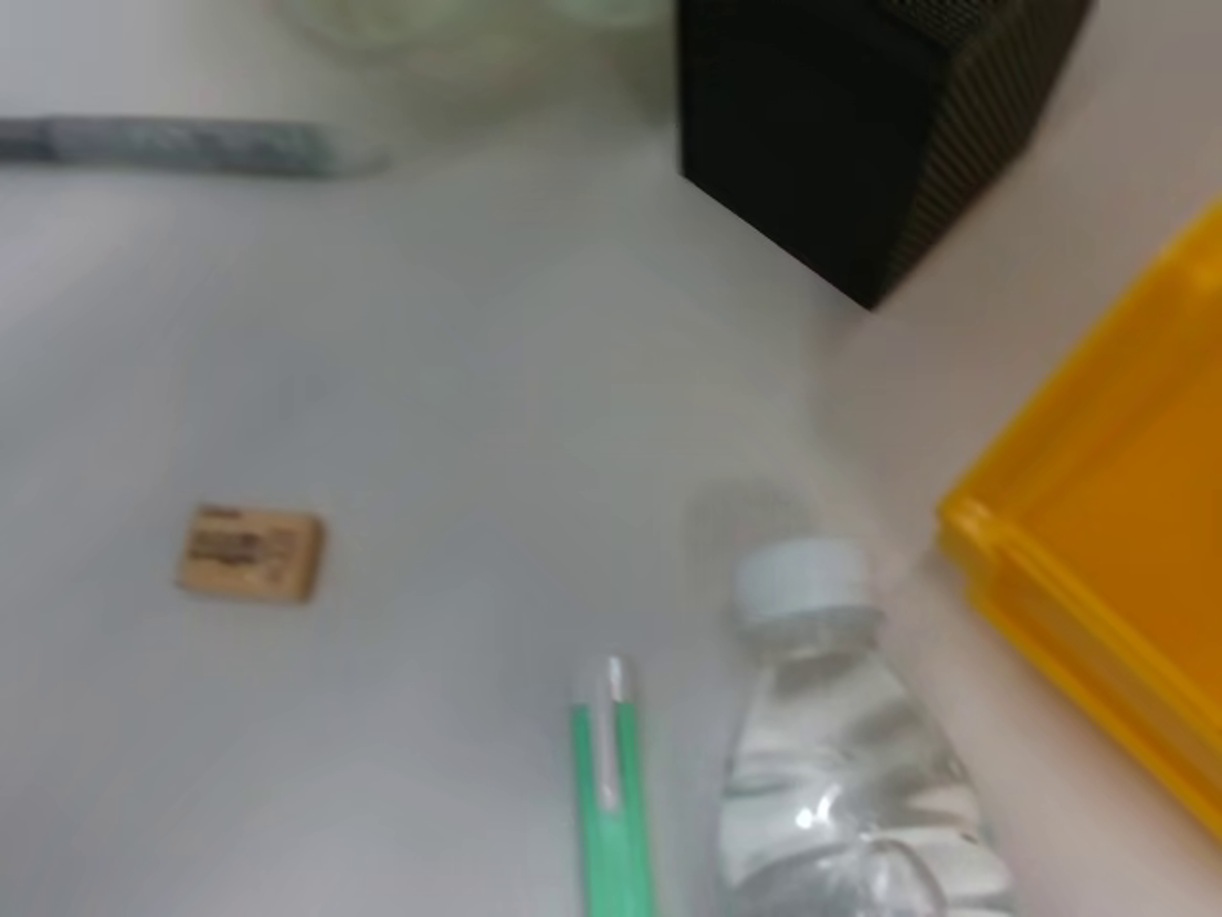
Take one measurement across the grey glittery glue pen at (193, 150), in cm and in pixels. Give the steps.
Actual size ≈ 1.5 cm
Edge pixels: (193, 171), (195, 120)
Size in the image = √((195 − 193)² + (171 − 120)²) = 51 px
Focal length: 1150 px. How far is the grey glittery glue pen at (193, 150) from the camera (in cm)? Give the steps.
Distance = focal length × actual size / size in the image = 1150 × 1.5 / 51 = 33.8 cm
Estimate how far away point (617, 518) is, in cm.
30.1
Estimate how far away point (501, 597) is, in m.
0.296
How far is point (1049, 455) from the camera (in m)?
0.220
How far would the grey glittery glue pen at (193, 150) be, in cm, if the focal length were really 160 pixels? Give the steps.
Distance = focal length × actual size / size in the image = 160 × 1.5 / 51 = 4.7 cm
